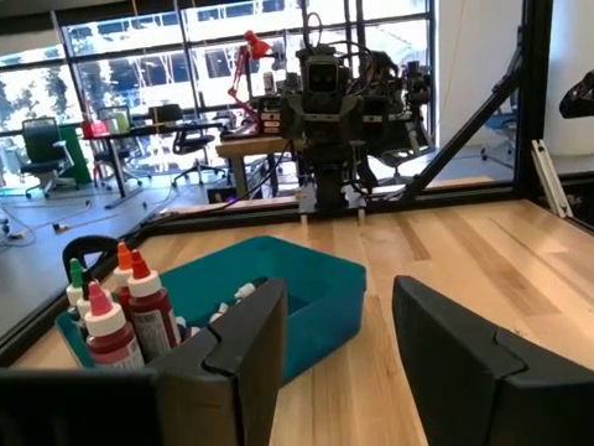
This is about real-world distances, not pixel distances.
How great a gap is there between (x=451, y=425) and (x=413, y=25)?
4274mm

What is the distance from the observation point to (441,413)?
76mm

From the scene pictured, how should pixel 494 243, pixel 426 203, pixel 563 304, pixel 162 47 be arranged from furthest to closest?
pixel 162 47 > pixel 426 203 > pixel 494 243 > pixel 563 304

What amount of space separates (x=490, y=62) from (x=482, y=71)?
0.099m

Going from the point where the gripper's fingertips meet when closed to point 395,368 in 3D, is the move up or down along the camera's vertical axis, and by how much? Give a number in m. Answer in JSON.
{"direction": "down", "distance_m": 0.108}

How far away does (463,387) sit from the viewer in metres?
0.067

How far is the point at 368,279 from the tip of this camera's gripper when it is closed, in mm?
415

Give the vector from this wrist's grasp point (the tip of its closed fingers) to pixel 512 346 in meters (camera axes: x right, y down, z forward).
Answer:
(0.023, 0.000, -0.044)

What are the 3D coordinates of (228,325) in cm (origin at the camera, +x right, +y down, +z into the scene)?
(-1.3, 1.9, 7.6)

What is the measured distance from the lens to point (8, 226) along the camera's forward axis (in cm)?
377.7

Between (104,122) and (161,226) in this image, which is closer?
(161,226)

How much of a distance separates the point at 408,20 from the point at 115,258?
12.780ft

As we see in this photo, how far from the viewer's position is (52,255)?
325.0 cm

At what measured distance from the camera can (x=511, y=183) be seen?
0.749 meters

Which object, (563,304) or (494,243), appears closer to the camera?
(563,304)

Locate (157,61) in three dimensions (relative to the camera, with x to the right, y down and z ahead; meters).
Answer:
(-1.424, -1.654, 4.132)

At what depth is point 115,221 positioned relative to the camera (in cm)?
372.0

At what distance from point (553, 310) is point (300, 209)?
450 millimetres

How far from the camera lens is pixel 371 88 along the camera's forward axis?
1.943 feet

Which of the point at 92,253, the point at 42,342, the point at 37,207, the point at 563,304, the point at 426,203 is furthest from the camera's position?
the point at 37,207

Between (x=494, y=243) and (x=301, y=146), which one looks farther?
(x=301, y=146)

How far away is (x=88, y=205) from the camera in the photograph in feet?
14.407

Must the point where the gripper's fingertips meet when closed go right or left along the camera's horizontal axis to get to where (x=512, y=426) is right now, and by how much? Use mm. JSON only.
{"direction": "right", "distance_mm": 17}

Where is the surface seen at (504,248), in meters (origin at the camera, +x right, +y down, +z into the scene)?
(0.289, 0.035, 0.549)

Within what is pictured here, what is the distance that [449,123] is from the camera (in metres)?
3.720

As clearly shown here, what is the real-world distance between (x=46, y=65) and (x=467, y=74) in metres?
4.188

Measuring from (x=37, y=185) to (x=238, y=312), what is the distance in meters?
5.349
